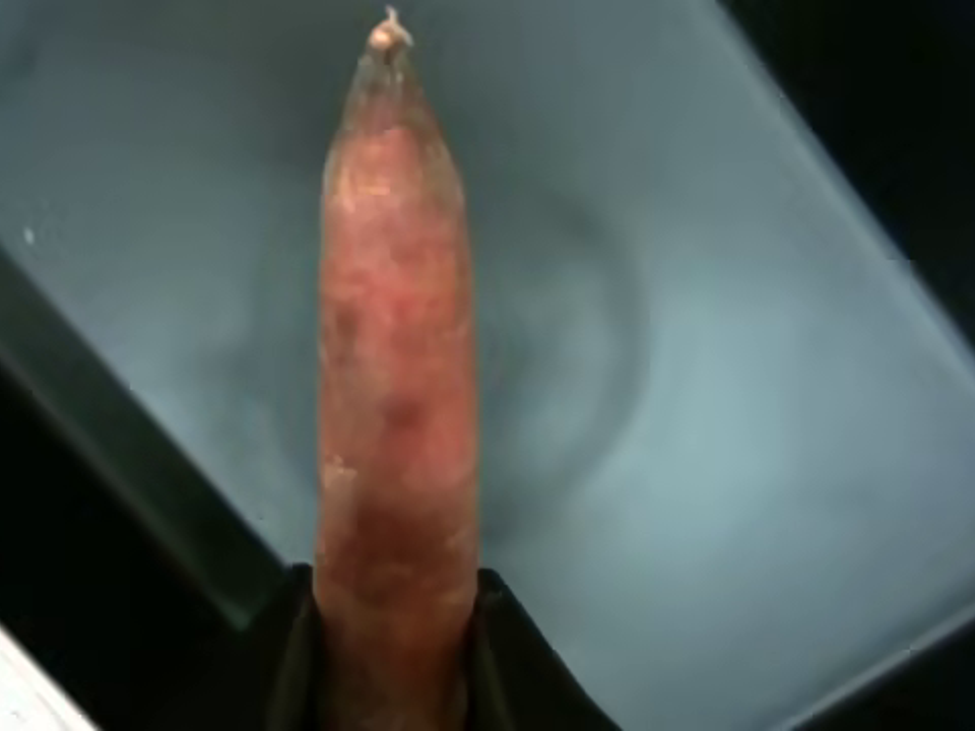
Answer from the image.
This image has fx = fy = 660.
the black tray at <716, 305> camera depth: 0.145 metres
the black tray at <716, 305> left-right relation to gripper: right
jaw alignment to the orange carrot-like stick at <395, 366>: right 0.001 metres and up 0.038 metres
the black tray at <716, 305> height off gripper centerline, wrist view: up 0.021 metres
